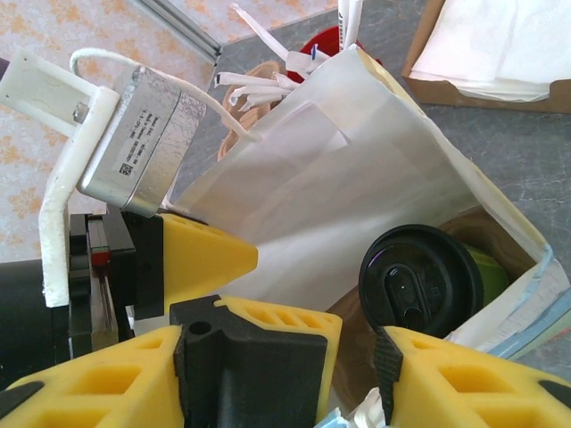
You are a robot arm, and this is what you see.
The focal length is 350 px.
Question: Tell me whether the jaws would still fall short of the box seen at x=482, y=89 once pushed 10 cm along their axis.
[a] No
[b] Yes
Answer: b

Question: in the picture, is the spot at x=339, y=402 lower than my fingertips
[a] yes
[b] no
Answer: a

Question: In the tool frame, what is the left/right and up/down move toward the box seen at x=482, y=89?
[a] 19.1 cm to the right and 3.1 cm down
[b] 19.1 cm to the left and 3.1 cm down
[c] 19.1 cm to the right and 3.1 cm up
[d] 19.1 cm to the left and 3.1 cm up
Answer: c

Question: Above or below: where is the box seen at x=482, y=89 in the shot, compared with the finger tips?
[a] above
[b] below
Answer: a

